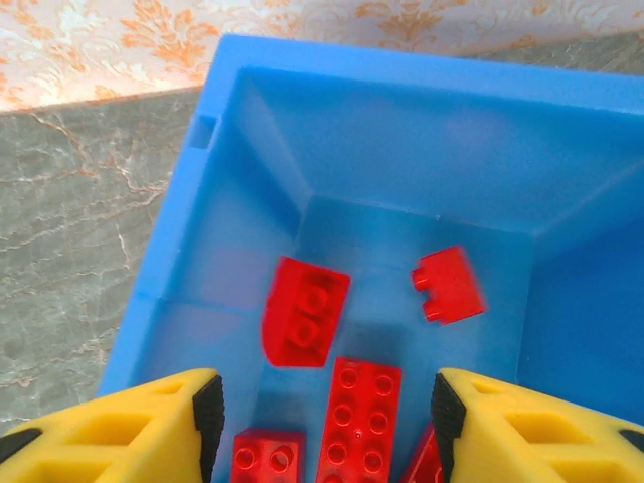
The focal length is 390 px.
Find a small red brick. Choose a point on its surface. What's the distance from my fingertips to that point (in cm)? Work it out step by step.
Where the fingertips would meet: at (327, 386), depth ≈ 9.3 cm
Small red brick: at (448, 285), depth ≈ 17.9 cm
Ahead = object depth - fingertip depth = 17.9 - 9.3 = 8.6 cm
Right of the fingertips ≈ 5.5 cm
Down from the fingertips ≈ -1.4 cm
Distance = √(ahead² + right² + down²) = √(8.6² + 5.5² + (-1.4)²) = 10.3 cm
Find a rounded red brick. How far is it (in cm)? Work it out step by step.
Pixel: (307, 311)
Edges: (288, 367), (316, 265)
Apparent size = √((316 - 288)² + (367 - 265)²) = 106 px
Actual size ≈ 4.8 cm
Distance from the camera = focal length × actual size / apparent size = 390 × 4.8 / 106 = 17.7 cm
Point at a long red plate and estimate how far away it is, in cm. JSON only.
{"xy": [361, 417], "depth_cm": 17.6}
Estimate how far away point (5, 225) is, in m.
0.26
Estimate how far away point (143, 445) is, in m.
0.06
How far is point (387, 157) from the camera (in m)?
0.16
